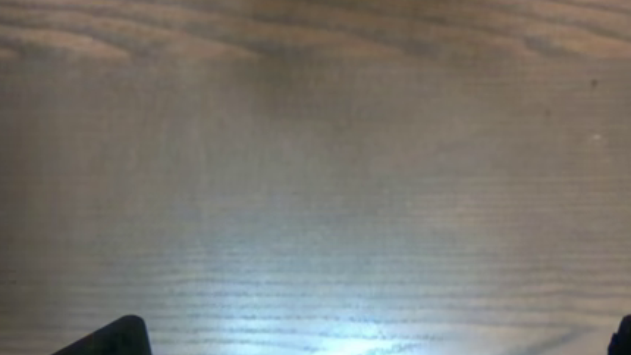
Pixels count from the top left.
**dist pixel (530, 245) to pixel (435, 354), in m?**
About 0.094 m.

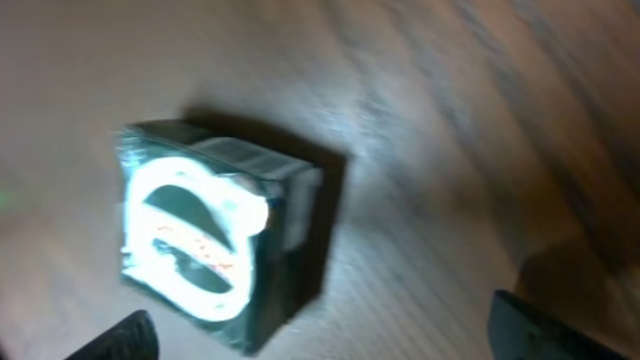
**dist pixel (355, 130) to pixel (314, 0), in m?**
About 0.037 m.

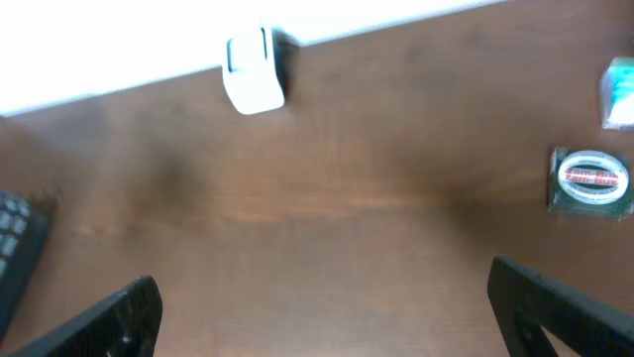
**dist pixel (431, 41) to pixel (257, 104), in m?**
About 0.303 m.

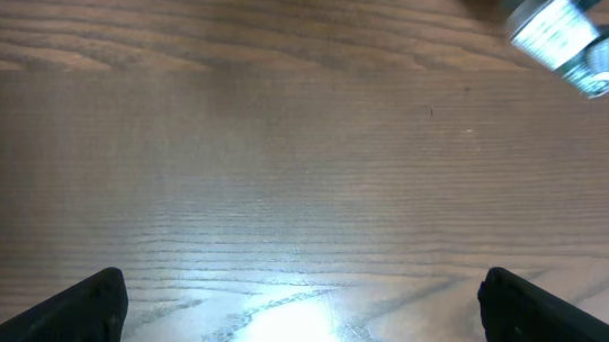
**dist pixel (261, 120) to pixel (260, 204), in m?**
About 0.067 m.

